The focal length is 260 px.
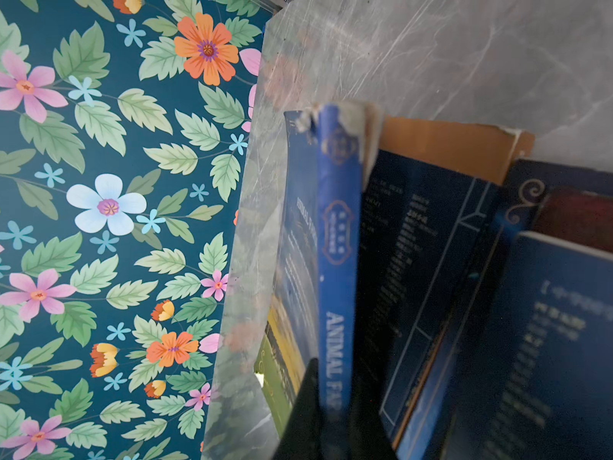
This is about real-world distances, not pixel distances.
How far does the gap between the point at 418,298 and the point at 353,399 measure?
6.4 centimetres

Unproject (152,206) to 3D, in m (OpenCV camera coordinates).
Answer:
(-0.236, -0.035, 0.420)

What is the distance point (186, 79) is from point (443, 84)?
37.0cm

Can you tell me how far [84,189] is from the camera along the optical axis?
1.244 feet

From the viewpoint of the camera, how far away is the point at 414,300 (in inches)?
4.82

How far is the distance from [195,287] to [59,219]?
20.7 centimetres

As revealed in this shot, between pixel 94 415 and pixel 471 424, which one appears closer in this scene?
pixel 471 424

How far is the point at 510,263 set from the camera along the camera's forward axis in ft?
0.298

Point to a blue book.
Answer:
[340, 238]

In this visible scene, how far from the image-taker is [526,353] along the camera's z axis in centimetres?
8.4

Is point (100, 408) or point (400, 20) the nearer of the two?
point (400, 20)

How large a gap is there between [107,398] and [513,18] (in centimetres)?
68.6

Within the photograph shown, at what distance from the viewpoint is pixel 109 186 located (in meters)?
0.390

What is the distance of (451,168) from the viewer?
111mm

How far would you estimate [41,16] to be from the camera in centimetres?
31.0

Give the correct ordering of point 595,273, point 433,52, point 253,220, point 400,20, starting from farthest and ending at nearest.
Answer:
point 253,220
point 400,20
point 433,52
point 595,273

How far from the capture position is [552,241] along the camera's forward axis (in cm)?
8.0

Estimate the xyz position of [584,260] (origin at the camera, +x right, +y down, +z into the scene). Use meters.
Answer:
(0.086, 0.009, 0.073)
